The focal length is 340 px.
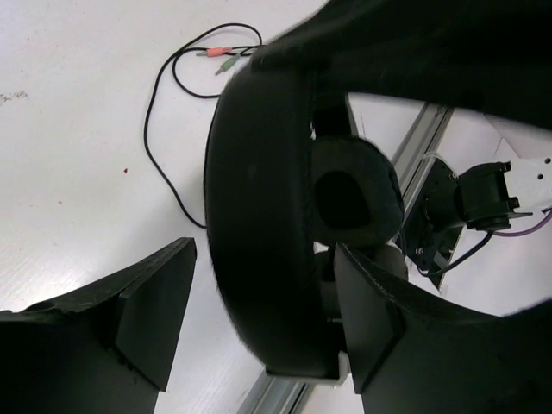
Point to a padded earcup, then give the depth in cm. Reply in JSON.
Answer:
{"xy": [349, 197], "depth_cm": 21.9}

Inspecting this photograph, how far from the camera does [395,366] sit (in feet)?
0.253

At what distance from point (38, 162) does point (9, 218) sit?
59 millimetres

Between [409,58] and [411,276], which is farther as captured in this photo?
[411,276]

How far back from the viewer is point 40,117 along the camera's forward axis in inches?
13.26

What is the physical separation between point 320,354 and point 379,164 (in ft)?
0.413

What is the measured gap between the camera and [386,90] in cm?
10.6

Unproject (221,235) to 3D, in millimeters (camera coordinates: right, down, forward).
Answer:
(-18, 8, 112)

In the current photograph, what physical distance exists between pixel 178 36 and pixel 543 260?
794 millimetres

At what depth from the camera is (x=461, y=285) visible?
1.836 feet

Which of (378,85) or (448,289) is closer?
(378,85)

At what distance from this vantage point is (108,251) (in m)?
0.339

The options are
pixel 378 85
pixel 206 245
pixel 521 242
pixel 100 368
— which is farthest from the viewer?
pixel 521 242

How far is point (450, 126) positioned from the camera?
2.083ft

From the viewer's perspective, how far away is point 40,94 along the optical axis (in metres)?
0.342

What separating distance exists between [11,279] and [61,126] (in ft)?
0.509

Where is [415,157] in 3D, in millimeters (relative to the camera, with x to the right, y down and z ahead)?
(237, -90, 575)

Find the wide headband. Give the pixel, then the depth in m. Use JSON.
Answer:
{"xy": [259, 216], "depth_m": 0.105}

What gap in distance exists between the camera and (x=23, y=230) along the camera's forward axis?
31.1 centimetres
